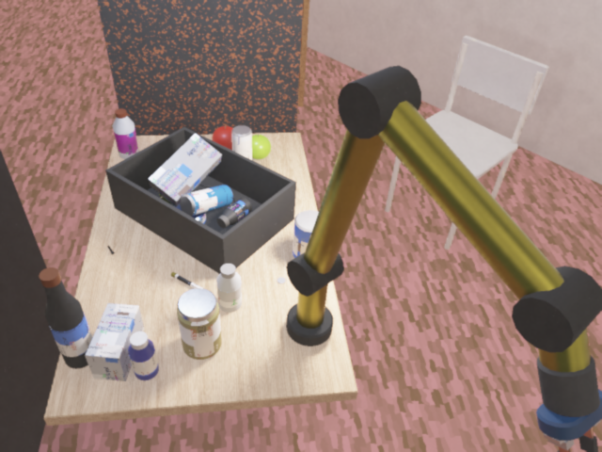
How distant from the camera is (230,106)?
1748 millimetres

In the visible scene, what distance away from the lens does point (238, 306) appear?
1118 mm

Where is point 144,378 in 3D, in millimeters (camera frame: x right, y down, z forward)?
(-292, 283, 981)

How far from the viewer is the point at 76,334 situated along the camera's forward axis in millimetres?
940

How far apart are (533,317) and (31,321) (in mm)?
1658

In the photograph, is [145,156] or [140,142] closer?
[145,156]

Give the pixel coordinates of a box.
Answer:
[114,342]

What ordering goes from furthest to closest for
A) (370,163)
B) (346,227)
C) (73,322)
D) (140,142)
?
(140,142), (73,322), (346,227), (370,163)

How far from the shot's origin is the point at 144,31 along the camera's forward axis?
1550 millimetres

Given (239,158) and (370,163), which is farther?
(239,158)

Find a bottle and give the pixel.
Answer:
(229, 289)

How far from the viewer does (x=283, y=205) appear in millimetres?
1268

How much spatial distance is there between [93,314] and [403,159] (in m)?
0.758

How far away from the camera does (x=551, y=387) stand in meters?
0.638

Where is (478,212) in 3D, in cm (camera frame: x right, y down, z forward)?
(21.1, -1.6, 62.6)

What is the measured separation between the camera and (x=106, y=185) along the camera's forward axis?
141.4cm

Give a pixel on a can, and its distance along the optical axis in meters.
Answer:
(206, 200), 1.256 meters

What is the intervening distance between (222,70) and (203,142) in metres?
0.452

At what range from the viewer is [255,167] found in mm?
1319

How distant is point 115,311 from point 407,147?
660mm
